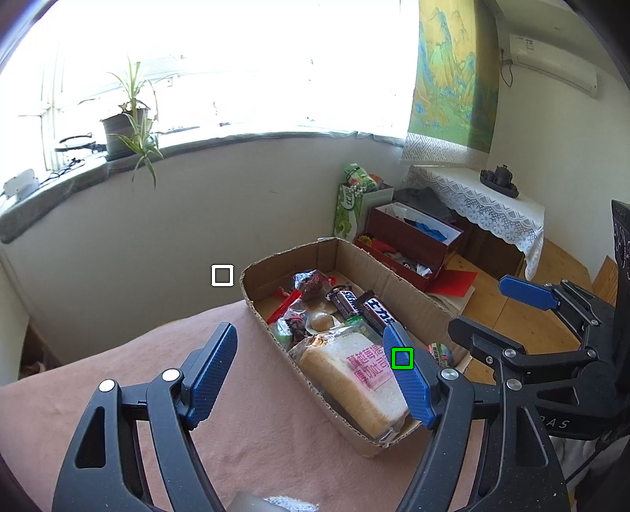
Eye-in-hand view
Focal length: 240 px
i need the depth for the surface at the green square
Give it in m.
The camera is 0.090 m from the surface at the green square.
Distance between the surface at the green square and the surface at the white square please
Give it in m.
Around 0.734 m, point to point.
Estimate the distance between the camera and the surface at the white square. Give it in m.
Its depth is about 0.748 m.
